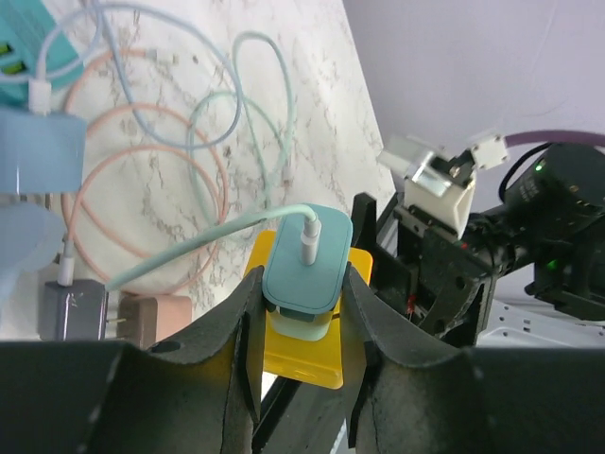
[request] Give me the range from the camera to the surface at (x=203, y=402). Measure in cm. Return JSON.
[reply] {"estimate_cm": 6.1}
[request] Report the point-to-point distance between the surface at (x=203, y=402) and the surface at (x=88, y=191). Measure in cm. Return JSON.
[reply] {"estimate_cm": 23.2}
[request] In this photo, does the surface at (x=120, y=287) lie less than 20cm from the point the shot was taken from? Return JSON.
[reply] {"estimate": false}
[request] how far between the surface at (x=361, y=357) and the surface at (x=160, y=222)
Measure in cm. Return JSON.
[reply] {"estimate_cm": 23.8}
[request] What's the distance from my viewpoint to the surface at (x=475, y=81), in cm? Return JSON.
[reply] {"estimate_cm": 59.6}
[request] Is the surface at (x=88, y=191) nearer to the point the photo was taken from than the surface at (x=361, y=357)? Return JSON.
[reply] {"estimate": false}
